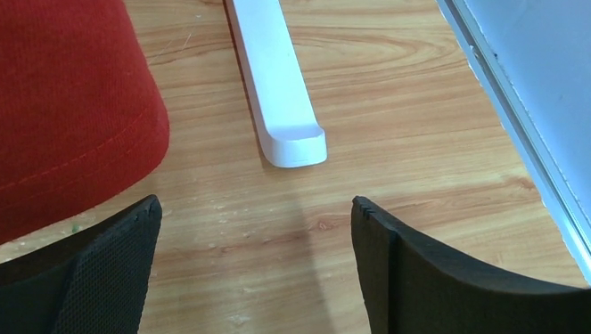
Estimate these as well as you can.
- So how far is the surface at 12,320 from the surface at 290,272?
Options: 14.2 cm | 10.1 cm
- 14.2 cm
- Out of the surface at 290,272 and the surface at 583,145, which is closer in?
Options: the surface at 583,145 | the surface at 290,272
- the surface at 290,272
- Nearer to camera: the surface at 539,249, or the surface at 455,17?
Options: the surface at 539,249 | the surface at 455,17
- the surface at 539,249
